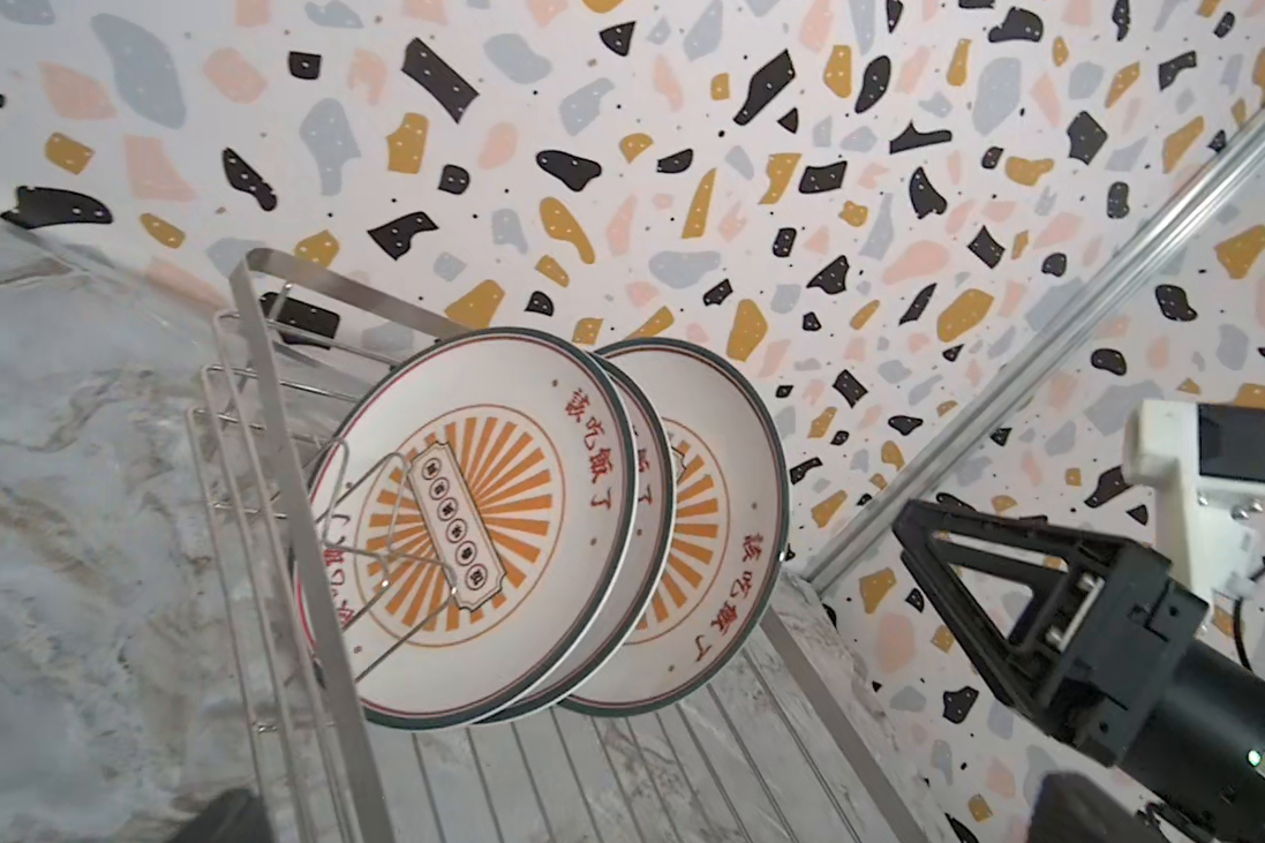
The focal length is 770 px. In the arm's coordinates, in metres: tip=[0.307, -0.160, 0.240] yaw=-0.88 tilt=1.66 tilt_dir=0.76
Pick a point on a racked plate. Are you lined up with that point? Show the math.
Racked plate: pixel (597, 654)
Spot straight below the gripper: below the picture
Gap right in the picture ≈ 0.071 m
Gap up in the picture ≈ 0.208 m
Picture right, in the arm's axes = (cos(yaw), sin(yaw)) = (cos(-0.88), sin(-0.88)) = (0.637, -0.771)
Picture up, in the arm's axes = (-sin(yaw), cos(yaw)) = (0.771, 0.637)
Move = gap right · picture right + gap up · picture up = 0.071 · (0.637, -0.771) + 0.208 · (0.771, 0.637) = (0.206, 0.078) m
New position = tip + move = (0.307, -0.160) + (0.206, 0.078) = (0.513, -0.082) m
Length of the move = √(0.206² + 0.078²) = 0.220 m
Lined up (within 0.02 m)? 0.220 ≥ 0.02, so no
